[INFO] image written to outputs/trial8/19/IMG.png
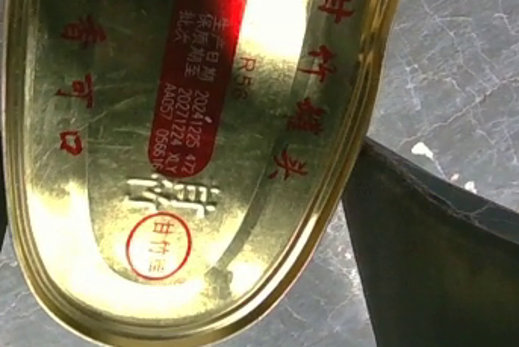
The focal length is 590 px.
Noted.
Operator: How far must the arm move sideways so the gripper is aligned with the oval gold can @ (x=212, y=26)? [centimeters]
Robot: right by 0.8 cm
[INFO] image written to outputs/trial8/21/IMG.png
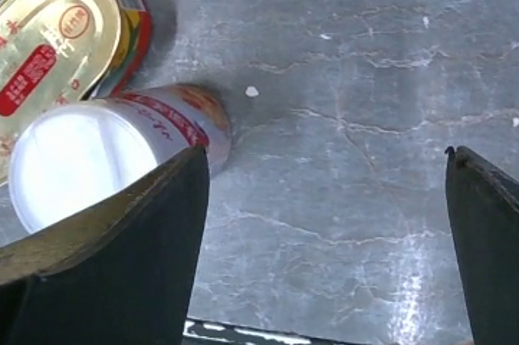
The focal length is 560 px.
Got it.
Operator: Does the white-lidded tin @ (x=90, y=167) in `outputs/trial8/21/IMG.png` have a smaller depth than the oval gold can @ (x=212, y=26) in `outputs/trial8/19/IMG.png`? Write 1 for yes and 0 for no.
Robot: 0
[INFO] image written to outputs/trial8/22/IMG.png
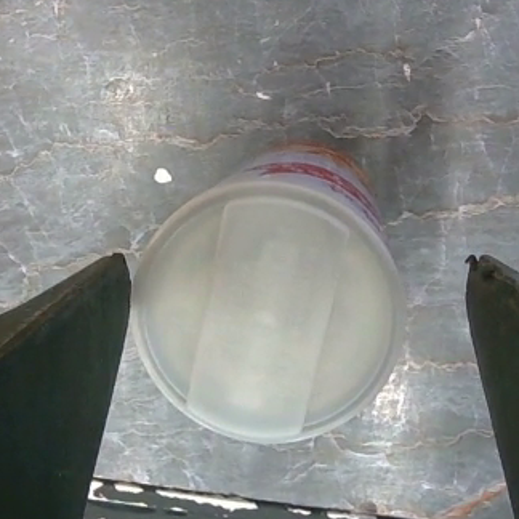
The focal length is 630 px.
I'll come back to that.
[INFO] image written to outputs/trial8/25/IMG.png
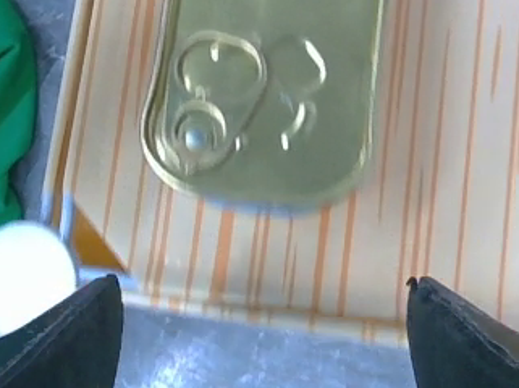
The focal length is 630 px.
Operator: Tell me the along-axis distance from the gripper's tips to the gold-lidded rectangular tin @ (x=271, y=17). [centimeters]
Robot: 5.5 cm
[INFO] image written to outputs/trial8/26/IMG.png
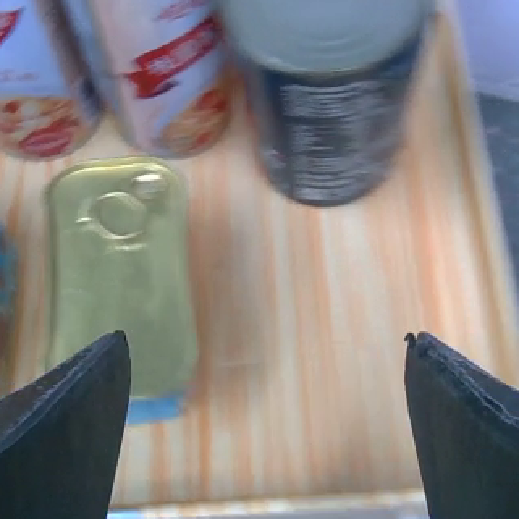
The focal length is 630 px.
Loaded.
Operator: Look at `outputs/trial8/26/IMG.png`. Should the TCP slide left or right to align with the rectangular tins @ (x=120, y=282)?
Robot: left
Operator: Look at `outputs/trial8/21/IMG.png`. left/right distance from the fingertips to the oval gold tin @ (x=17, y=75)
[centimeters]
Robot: left by 17.2 cm
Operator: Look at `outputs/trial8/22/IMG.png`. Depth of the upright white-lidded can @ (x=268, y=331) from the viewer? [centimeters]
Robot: 15.0 cm
